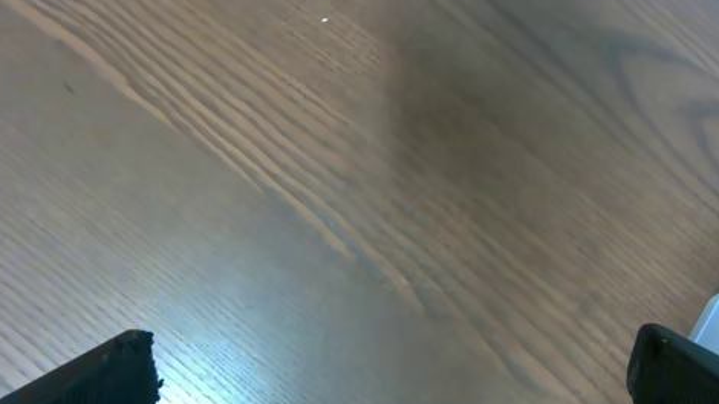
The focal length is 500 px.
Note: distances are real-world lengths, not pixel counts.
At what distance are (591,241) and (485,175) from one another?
96mm

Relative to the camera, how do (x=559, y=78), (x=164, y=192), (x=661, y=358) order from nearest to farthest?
1. (x=661, y=358)
2. (x=164, y=192)
3. (x=559, y=78)

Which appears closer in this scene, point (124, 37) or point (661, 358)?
point (661, 358)

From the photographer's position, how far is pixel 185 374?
1.098 ft

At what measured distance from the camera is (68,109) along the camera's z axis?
34.4 centimetres

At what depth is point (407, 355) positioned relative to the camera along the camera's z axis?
1.149ft

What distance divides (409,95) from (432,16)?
0.068 metres

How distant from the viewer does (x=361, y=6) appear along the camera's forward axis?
373mm

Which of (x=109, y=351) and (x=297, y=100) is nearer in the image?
(x=109, y=351)

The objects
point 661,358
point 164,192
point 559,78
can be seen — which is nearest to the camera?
point 661,358

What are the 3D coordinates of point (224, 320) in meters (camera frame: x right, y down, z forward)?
(-0.090, 0.079, 0.340)

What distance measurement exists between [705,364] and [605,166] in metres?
0.342

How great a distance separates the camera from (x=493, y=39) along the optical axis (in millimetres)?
381

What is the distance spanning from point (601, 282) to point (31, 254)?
400 millimetres

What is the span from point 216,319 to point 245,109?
146 mm

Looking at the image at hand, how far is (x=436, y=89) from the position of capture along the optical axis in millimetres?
372

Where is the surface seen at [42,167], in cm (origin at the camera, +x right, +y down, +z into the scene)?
(-21.2, -2.3, 33.9)

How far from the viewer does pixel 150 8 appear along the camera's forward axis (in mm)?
357

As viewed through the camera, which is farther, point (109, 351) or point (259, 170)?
point (259, 170)

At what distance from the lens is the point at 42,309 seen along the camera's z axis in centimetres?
33.0

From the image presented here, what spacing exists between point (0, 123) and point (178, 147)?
0.381ft

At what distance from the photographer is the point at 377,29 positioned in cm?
37.3

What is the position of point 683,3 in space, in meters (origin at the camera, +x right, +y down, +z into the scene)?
(0.277, -0.170, 0.402)
